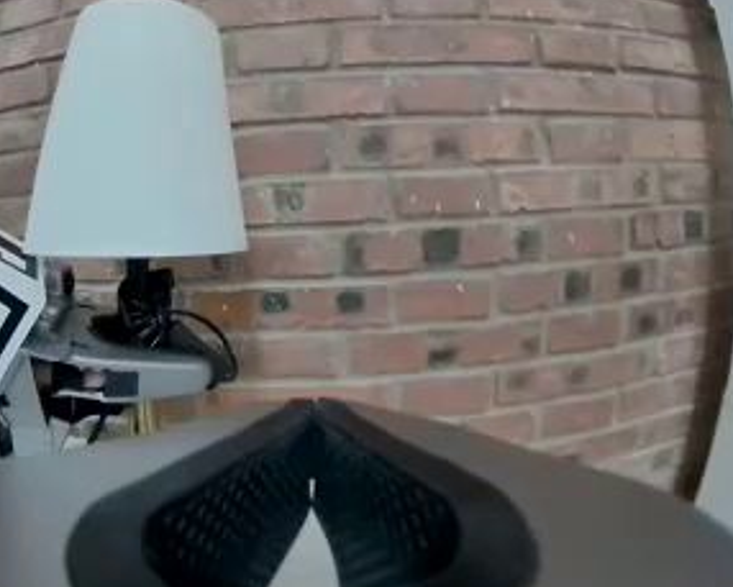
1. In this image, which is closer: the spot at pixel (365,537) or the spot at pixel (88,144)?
the spot at pixel (365,537)
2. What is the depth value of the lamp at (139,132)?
8 inches
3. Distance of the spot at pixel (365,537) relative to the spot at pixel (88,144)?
9 inches
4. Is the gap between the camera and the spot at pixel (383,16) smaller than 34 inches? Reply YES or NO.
YES
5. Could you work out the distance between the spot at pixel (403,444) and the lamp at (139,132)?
9 inches
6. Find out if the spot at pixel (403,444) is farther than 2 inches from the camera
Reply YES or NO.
YES
